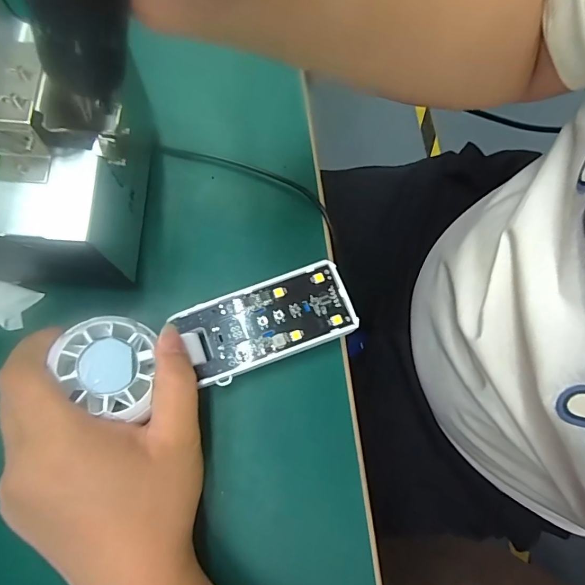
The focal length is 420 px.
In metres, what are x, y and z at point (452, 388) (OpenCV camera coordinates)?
(0.131, 0.080, 0.352)

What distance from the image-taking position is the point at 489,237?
33.4 cm

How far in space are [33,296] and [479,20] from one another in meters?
0.308

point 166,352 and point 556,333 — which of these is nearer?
point 166,352

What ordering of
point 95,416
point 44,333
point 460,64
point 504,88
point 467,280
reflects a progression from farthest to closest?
1. point 467,280
2. point 504,88
3. point 460,64
4. point 44,333
5. point 95,416

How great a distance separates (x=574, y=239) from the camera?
258 mm

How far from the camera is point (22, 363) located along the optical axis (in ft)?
0.628

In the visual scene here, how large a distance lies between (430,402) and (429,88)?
26.8 centimetres

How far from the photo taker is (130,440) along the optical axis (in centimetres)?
19.0

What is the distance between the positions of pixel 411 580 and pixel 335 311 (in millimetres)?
537

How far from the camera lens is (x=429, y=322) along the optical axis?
372 mm

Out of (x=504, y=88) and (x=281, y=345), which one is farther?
(x=504, y=88)

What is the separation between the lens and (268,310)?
0.244m

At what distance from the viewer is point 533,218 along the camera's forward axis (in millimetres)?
291

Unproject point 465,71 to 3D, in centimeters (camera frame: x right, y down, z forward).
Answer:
(10.5, -13.5, 26.7)

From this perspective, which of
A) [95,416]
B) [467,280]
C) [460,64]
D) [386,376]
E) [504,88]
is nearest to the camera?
[95,416]

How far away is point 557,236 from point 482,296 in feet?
0.202

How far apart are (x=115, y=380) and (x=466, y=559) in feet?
2.165

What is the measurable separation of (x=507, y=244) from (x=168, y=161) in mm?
244

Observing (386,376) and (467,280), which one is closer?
(467,280)

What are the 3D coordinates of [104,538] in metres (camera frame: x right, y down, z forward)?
(-0.084, 0.109, 0.179)

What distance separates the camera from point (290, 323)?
24.3 cm

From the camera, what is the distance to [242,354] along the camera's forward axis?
0.778ft
